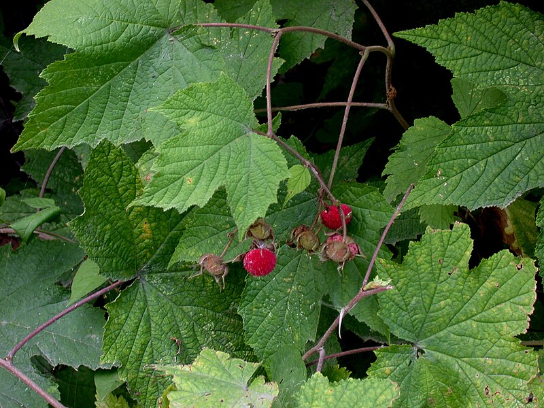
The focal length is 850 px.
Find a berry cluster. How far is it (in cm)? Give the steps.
Pixel: (298, 239)
Opposite edges: (195, 275), (350, 236)
Apparent span = sqrt((350 - 195)^2 + (275 - 236)^2) = 160 px
Real span ≈ 7.8 cm
Distance = focal length * real span / apparent span = 850 * 7.8 / 160 = 41.4 cm
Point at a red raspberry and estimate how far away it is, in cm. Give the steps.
Pixel: (260, 262)
Opposite edges: (243, 264), (275, 260)
Apparent span = sqrt((275 - 243)^2 + (264 - 260)^2) = 32 px
Real span ≈ 1.6 cm
Distance = focal length * real span / apparent span = 850 * 1.6 / 32 = 42.5 cm
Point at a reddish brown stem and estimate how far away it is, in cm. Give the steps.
Pixel: (345, 118)
Opposite edges: (342, 222), (365, 50)
Apparent span = sqrt((365 - 342)^2 + (222 - 50)^2) = 174 px
Real span ≈ 9.3 cm
Distance = focal length * real span / apparent span = 850 * 9.3 / 174 = 45.4 cm
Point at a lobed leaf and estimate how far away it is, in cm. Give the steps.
Pixel: (216, 154)
Opposite edges: (186, 89), (247, 226)
Apparent span = sqrt((247 - 186)^2 + (226 - 89)^2) = 150 px
Real span ≈ 7.0 cm
Distance = focal length * real span / apparent span = 850 * 7.0 / 150 = 39.7 cm
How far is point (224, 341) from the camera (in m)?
0.46
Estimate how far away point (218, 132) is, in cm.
40.3
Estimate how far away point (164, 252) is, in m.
0.47
